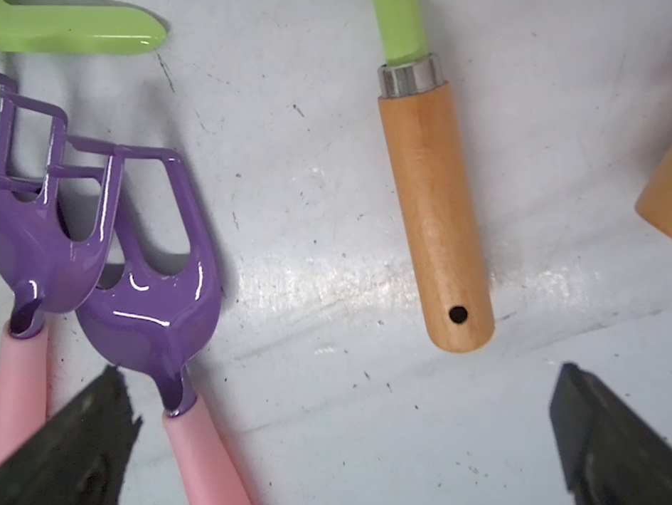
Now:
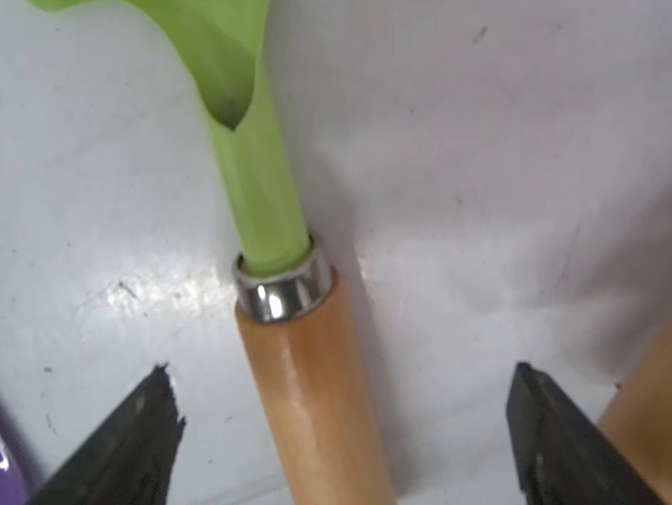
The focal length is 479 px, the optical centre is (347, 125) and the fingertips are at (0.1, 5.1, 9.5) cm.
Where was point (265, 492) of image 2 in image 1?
[384, 281]
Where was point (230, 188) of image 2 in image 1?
[379, 10]
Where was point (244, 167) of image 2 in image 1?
out of view
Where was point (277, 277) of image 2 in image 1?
[408, 64]
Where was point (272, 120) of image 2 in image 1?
out of view
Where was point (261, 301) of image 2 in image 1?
[396, 83]
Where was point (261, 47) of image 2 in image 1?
out of view
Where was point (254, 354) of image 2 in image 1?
[388, 124]
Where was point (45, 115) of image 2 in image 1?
out of view
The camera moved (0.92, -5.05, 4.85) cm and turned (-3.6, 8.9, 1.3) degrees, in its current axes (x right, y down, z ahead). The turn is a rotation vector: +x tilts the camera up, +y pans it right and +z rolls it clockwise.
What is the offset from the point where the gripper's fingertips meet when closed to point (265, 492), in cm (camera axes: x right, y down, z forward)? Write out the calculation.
Match in image 1: (384, 281)
Lens distortion: small
Corrected for the turn = (384, 281) rotated by (3.6, -8.9, -1.3) degrees = (313, 248)
Disparity in y = 248 − 492 = -244 px
Pixels from centre = 248 − 125 = 123 px
Depth = (focal length × move down − pixels from centre × move ahead) ÷ disparity = (479 × (-5.05) − 123 × 4.85) ÷ (-244) = (-2418.95 − 596.55) ÷ (-244) = -3015.5 ÷ (-244) = 12.4 cm
Right of the camera ≈ -2.1 cm
Down from the camera ≈ 8.9 cm
From the fingertips = (right, down, depth) − fingertips = (-2.1, 8.9, 12.4) − (0.1, 5.1, 9.5) = (-2.2, 3.8, 2.9) cm
Between the fingers? no
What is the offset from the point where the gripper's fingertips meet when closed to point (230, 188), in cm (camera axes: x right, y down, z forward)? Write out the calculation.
Match in image 1: (379, 10)
Lens distortion: small
Corrected for the turn = (379, 10) rotated by (3.6, -8.9, -1.3) degrees = (301, -23)
Disparity in y = -23 − 188 = -211 px
Pixels from centre = -23 − 125 = -148 px
Depth = (focal length × move down − pixels from centre × move ahead) ÷ disparity = (479 × (-5.05) − (-148) × 4.85) ÷ (-211) = (-2418.95 − (-717.8)) ÷ (-211) = -1701.15 ÷ (-211) = 8.1 cm
Right of the camera = (x − centre x) × depth ÷ focal length = (230 − 347) × 8.1 ÷ 479 = -2.0 cm
Down from the camera = (y − centre y) × depth ÷ focal length = (188 − 125) × 8.1 ÷ 479 = 1.1 cm
From the fingertips = (right, down, depth) − fingertips = (-2.0, 1.1, 8.1) − (0.1, 5.1, 9.5) = (-2.1, -4.0, -1.4) cm
Between the fingers? no
